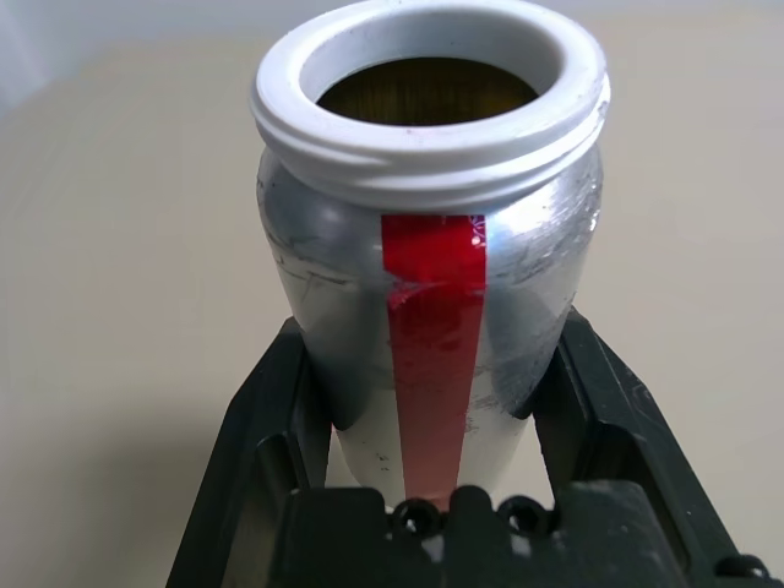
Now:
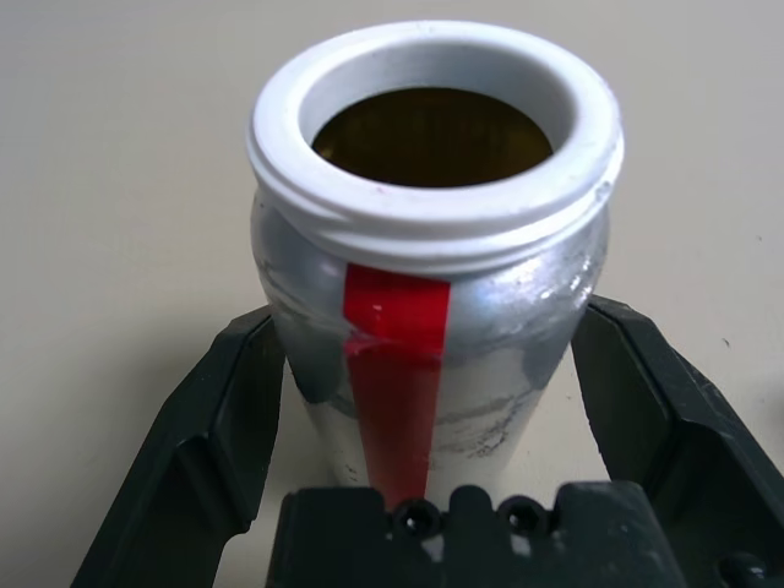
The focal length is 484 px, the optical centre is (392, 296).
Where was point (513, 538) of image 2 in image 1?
on the gripper
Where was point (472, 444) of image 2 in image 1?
on the gripper
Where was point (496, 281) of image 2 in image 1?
moved
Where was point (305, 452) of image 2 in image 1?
hidden
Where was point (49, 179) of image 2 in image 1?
[223, 298]
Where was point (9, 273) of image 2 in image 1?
[203, 381]
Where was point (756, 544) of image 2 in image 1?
on the gripper
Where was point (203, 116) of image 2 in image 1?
hidden
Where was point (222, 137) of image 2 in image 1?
hidden
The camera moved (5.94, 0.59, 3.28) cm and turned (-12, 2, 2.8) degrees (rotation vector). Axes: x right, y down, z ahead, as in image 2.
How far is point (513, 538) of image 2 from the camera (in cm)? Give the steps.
In image 1: it moves with the camera, so can't triangulate
Depth ~ 5.7 cm
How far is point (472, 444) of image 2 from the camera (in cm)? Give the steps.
In image 1: it moves with the camera, so can't triangulate
Depth ~ 9.6 cm
